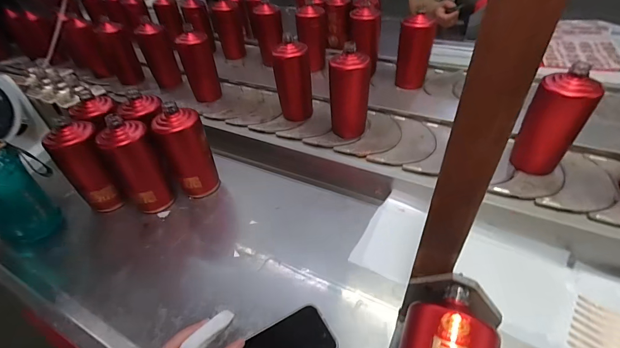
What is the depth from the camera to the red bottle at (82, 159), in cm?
59.6
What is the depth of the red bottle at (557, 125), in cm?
54.1
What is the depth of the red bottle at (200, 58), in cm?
85.4
